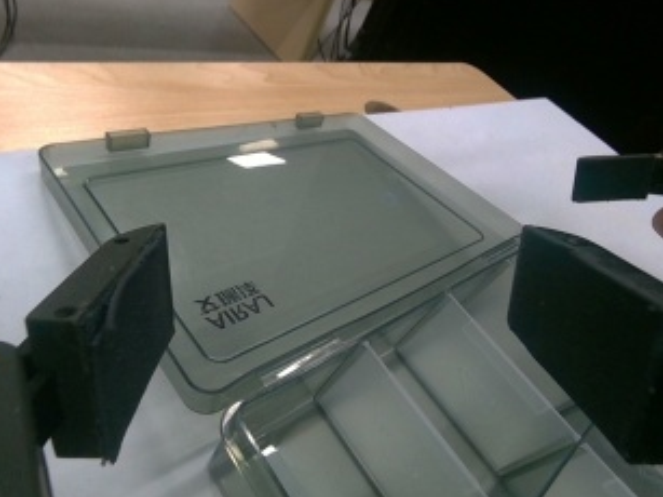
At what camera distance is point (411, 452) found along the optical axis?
0.465 ft

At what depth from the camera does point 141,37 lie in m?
1.62

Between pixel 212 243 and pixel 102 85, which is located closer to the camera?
pixel 212 243

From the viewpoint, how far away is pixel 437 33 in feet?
4.20

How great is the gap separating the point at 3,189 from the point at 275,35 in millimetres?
1942

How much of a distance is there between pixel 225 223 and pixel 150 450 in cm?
10.1

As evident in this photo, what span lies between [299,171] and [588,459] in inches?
7.19

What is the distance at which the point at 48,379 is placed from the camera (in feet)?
0.20

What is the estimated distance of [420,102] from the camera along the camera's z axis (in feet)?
1.50

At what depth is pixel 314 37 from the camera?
1794mm

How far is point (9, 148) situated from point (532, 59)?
113.0 cm

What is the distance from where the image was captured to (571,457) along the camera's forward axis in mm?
161

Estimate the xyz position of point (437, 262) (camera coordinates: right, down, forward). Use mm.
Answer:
(52, 7, 237)

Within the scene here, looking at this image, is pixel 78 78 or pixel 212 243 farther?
pixel 78 78

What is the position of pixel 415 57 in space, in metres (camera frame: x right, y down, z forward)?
(0.236, -0.543, 1.349)

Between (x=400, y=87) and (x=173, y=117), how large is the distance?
0.25 m

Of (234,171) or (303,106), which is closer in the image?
(234,171)

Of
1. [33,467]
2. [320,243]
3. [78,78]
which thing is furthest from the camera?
[78,78]

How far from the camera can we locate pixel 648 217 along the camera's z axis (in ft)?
1.41

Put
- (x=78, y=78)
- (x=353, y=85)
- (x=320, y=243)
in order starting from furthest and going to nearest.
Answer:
(x=353, y=85)
(x=78, y=78)
(x=320, y=243)

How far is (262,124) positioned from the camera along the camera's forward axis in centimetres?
28.2

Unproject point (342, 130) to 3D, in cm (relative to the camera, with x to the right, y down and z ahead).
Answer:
(0.6, -7.7, 30.7)

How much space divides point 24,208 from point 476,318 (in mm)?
203
